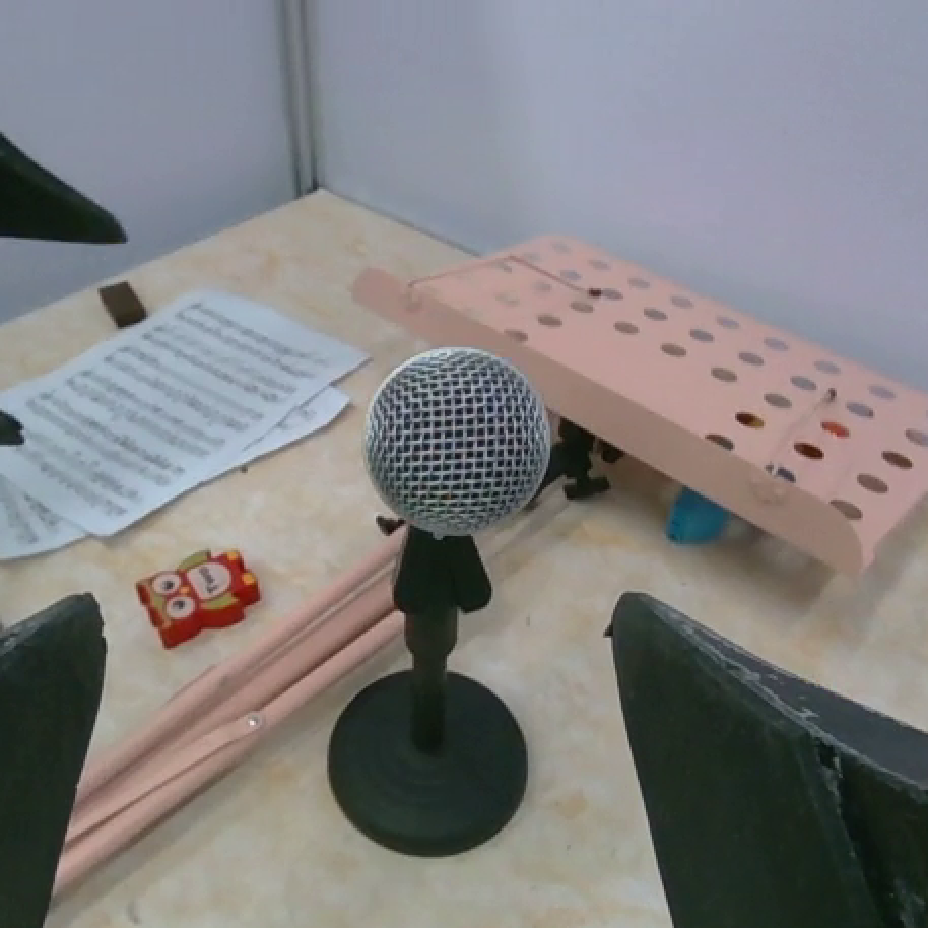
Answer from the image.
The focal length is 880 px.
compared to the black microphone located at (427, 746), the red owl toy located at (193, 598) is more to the left in this shot.
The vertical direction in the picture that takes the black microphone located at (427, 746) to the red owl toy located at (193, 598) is up.
